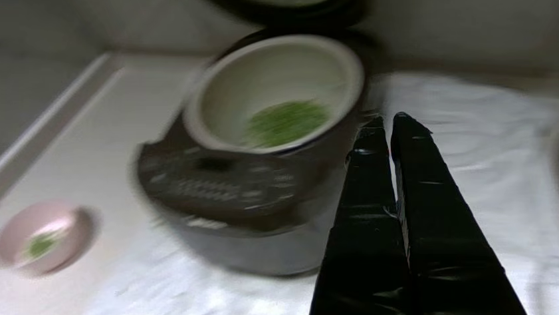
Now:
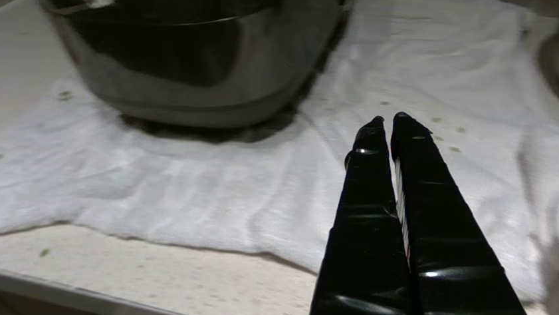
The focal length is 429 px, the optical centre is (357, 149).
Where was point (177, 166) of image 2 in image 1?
[258, 307]
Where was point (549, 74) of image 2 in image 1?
out of view
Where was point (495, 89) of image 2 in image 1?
[515, 209]
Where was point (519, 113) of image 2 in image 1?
[535, 237]
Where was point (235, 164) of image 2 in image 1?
[303, 303]
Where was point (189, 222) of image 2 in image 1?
out of view
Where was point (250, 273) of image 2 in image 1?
out of view
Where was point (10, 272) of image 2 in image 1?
out of view
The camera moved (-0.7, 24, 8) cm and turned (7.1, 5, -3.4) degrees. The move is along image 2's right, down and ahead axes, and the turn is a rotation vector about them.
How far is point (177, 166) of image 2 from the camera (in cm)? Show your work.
Same point in image 1: (258, 307)
Lens distortion: small
Without the rotation = (258, 307) rotated by (-7.1, -5, 3.4) degrees = (199, 368)
Disparity in y = 368 - 166 = 202 px
Pixels from centre = 368 - 149 = 219 px
Depth = (focal length · move down - pixels from centre · move ahead) / disparity = (429 · 24 - 219 · 8) / 202 = (10296 - 1752) / 202 = 8544 / 202 = 42.3 cm
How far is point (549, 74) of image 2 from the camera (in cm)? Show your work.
Same point in image 1: out of view, so can't triangulate
Depth ≈ 54.1 cm
